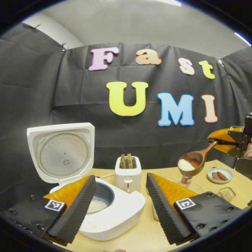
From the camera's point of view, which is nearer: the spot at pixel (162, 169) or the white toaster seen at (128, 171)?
white toaster seen at (128, 171)
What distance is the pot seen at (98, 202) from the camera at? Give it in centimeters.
40.0
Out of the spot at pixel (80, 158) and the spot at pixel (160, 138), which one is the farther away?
spot at pixel (160, 138)
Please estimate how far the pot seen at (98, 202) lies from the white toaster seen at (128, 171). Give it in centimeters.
23.8
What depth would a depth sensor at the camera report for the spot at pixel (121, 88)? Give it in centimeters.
92.7
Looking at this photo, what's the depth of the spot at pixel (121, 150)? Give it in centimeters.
95.6
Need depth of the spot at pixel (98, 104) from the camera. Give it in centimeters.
92.8
